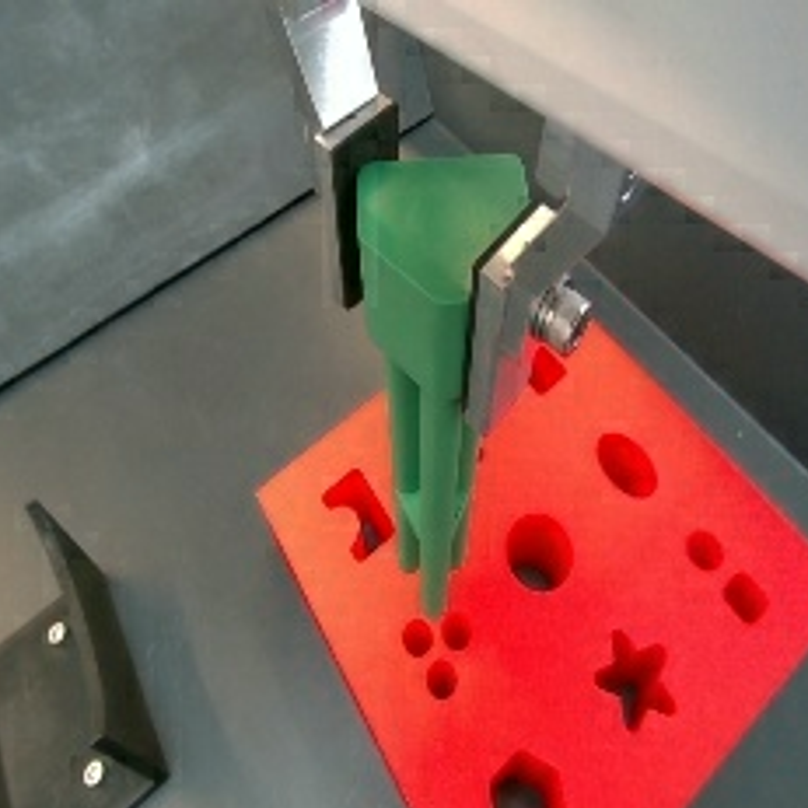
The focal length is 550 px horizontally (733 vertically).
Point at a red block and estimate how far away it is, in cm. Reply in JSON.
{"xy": [624, 606], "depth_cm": 27.8}
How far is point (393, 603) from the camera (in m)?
0.29
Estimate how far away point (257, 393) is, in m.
0.42
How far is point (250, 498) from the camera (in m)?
0.38
